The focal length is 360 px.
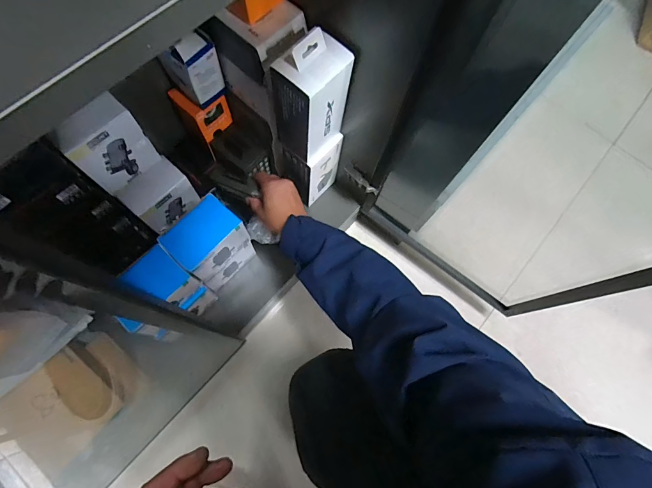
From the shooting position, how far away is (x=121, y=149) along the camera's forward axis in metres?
0.55

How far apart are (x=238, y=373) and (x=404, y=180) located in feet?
1.94

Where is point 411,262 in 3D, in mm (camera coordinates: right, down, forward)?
(210, 46, 879)

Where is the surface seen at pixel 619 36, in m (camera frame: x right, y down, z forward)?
(0.895, -0.633, 1.091)

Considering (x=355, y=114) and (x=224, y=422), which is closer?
(x=355, y=114)

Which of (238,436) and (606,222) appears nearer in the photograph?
(238,436)

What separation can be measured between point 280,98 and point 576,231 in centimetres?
84.0

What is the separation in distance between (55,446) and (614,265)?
128.1cm

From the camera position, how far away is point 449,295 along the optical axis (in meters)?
0.87

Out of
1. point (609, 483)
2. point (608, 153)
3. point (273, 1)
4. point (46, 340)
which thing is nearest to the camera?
point (609, 483)

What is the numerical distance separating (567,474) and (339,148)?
58.8 centimetres

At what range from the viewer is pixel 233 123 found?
0.71 metres

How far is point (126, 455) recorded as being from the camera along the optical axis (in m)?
0.74

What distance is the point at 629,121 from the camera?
103.8cm

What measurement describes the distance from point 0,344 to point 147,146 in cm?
35.6

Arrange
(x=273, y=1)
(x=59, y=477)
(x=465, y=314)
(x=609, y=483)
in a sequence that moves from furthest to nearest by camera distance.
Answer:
(x=465, y=314) > (x=59, y=477) > (x=273, y=1) > (x=609, y=483)

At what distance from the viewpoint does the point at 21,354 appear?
19.91 inches

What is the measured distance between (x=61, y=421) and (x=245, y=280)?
16.60 inches

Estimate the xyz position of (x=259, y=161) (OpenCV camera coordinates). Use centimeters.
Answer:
(-13.3, -16.7, 72.1)

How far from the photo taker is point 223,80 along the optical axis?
60.0 cm

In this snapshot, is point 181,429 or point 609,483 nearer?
point 609,483

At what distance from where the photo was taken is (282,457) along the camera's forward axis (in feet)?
2.41

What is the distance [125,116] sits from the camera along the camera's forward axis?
518 mm
